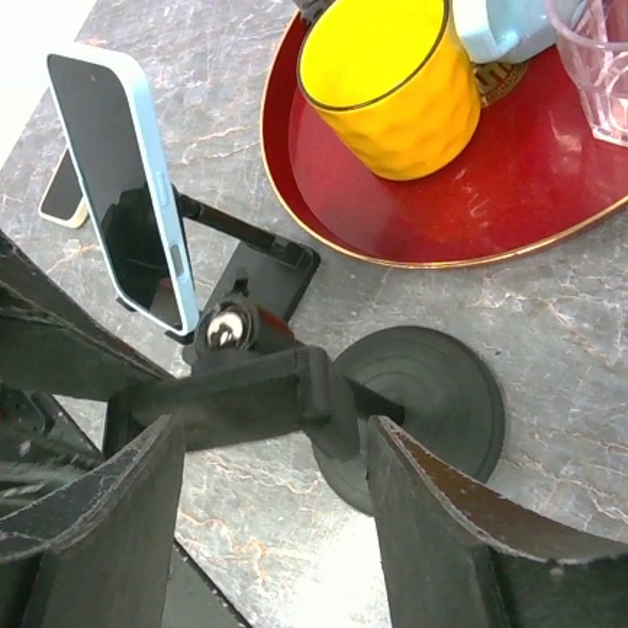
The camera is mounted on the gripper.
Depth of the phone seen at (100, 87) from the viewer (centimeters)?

Along the camera's viewing axis, the phone seen at (100, 87) is 25.0 centimetres out.

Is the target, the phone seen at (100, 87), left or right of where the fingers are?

Measured against the claw, the phone seen at (100, 87) lies left.

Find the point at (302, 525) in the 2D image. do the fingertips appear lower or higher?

In the 2D image, the fingertips appear higher than the point at (302, 525).

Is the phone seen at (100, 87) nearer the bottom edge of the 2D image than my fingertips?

No.

